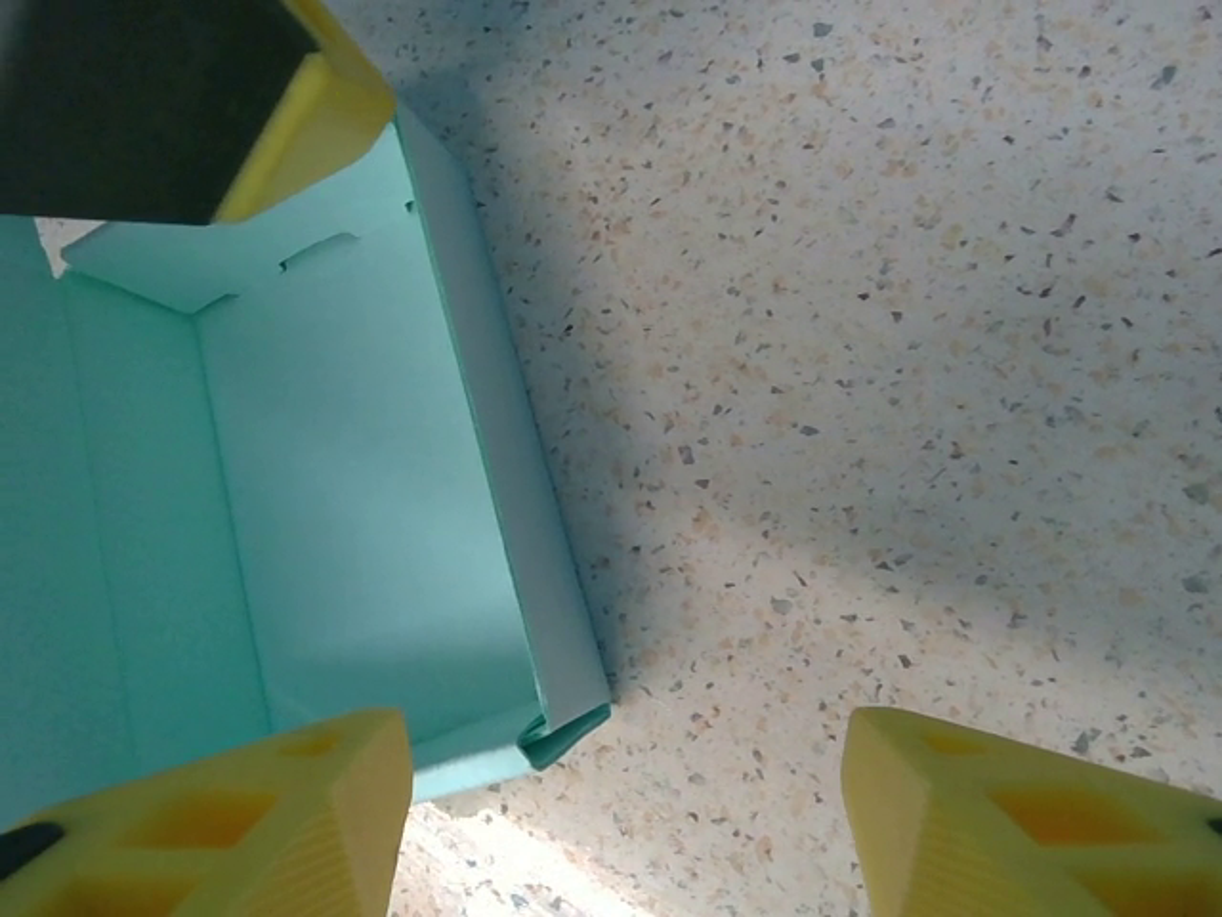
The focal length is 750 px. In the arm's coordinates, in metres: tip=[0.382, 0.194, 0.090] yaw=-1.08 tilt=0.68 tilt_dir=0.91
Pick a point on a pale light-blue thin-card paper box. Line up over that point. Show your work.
Pale light-blue thin-card paper box: at (281, 520)
Going straight down, the gripper lands at: (732, 671)
Offset right in the picture: about -0.122 m
Offset up in the picture: about 0.038 m
Picture right, in the arm's axes = (cos(yaw), sin(yaw)) = (cos(-1.08), sin(-1.08)) = (0.471, -0.882)
Picture up, in the arm's axes = (-sin(yaw), cos(yaw)) = (0.882, 0.471)
Move = offset right * picture right + offset up * picture up = -0.122 * (0.471, -0.882) + 0.038 * (0.882, 0.471) = (-0.024, 0.126) m
Goal = tip + move = (0.382, 0.194) + (-0.024, 0.126) = (0.358, 0.320) m
Length of the move = sqrt((-0.024)^2 + 0.126^2) = 0.128 m
Lined up before the move (within 0.02 m)? 0.128 >= 0.02, so no
